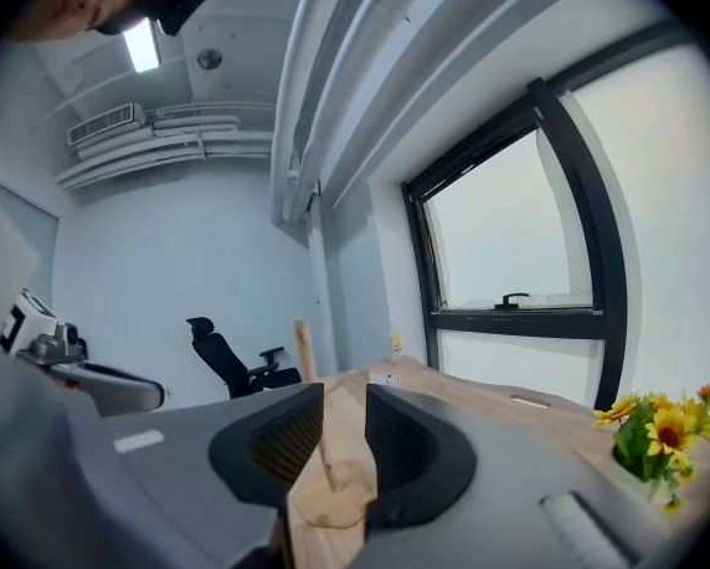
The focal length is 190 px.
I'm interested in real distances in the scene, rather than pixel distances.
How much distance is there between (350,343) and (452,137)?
1609 millimetres

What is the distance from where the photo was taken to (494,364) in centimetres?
77.4

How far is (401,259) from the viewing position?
1.087 m

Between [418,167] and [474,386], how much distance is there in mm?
1141

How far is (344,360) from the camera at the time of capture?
171.5cm

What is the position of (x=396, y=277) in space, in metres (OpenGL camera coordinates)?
(0.237, 0.040, -1.057)

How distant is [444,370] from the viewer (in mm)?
1074

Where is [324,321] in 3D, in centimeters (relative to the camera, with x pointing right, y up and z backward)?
(-24.8, -30.0, -149.9)

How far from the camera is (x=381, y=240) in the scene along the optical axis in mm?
1048

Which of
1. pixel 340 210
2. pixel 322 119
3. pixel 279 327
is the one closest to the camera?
pixel 322 119

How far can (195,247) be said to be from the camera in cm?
149.0

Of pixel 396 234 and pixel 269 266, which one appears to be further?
pixel 269 266

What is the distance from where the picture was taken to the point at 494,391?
1.515 ft

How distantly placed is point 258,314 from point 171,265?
1034 mm

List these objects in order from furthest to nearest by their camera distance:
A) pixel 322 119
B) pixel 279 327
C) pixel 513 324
pixel 279 327, pixel 322 119, pixel 513 324

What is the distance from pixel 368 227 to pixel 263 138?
143.5cm

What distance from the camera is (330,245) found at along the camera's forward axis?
1779mm

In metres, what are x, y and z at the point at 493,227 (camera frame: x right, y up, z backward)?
(0.647, 0.267, -0.756)

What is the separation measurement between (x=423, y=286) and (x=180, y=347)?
217.1 cm

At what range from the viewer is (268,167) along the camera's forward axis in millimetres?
1888

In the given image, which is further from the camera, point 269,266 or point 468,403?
point 269,266

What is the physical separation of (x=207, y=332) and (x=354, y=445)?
158.4cm

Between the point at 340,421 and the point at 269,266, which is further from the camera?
the point at 269,266
